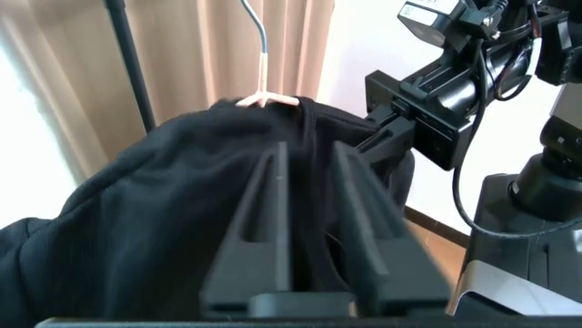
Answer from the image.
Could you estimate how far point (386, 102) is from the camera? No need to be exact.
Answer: 27 cm
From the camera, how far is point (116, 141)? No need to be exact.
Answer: 66 cm
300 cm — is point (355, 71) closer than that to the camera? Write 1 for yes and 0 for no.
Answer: 1
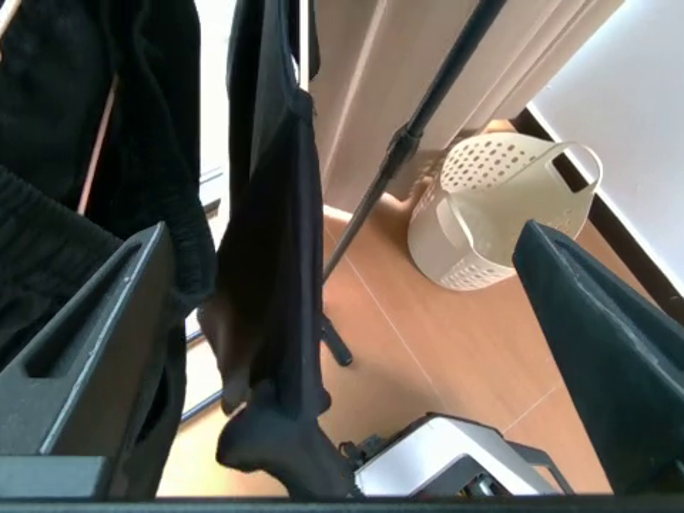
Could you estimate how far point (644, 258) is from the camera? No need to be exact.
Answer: 152 cm
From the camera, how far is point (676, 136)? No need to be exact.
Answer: 130 cm
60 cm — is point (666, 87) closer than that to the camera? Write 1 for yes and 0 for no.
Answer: 0
